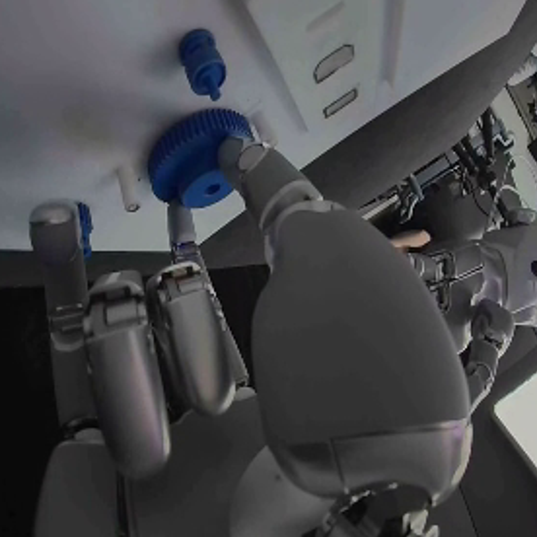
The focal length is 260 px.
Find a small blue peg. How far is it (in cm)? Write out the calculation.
Location: (201, 61)
Opposite edges: (189, 31), (217, 100)
Size in pixels = sqrt((217 - 189)^2 + (100 - 31)^2) = 74 px
Real size: about 2.4 cm
Distance from the camera = focal length * real size / size in pixels = 260 * 2.4 / 74 = 8.4 cm
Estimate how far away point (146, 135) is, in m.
0.113
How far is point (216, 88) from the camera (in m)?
0.082
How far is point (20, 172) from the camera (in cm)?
8.5
